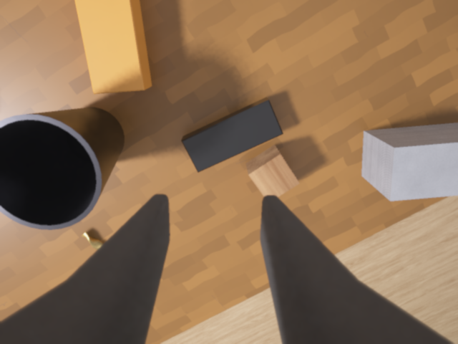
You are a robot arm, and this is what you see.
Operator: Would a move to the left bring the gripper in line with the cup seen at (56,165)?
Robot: Yes
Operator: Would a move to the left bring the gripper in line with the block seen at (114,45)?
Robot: Yes
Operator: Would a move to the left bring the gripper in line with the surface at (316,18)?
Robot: No
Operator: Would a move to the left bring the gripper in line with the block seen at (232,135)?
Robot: No
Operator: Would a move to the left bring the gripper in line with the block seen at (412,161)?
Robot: No
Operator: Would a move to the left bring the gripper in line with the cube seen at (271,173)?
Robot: No
